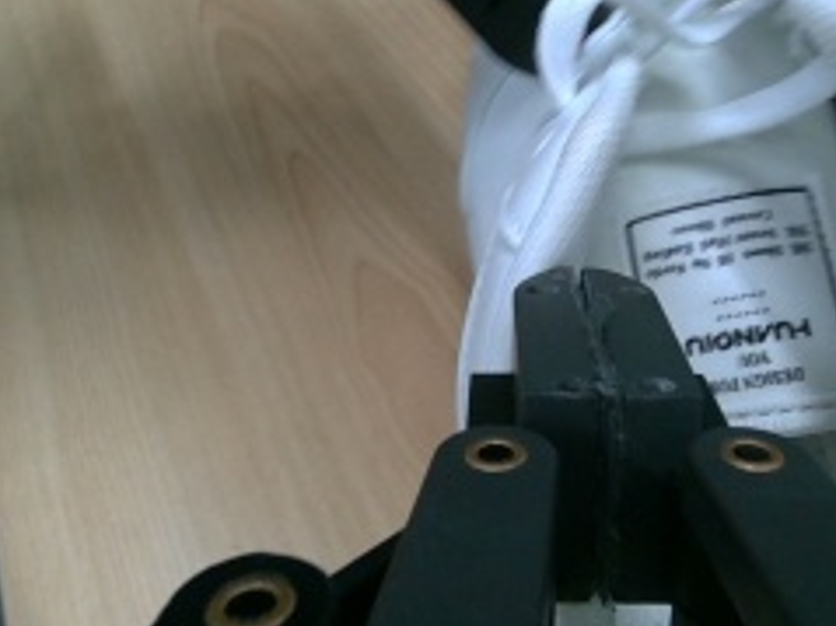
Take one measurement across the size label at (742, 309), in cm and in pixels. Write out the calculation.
Real size: about 3.6 cm
Edge pixels: (716, 201), (768, 412)
Size in the image = sqrt((768 - 716)^2 + (412 - 201)^2) = 217 px
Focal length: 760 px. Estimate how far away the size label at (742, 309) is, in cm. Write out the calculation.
Depth = focal length * real size / size in the image = 760 * 3.6 / 217 = 12.6 cm
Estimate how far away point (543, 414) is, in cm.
7.8
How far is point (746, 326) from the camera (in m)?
0.12
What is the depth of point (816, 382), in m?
0.12
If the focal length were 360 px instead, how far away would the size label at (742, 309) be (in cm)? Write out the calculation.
Depth = focal length * real size / size in the image = 360 * 3.6 / 217 = 6.0 cm
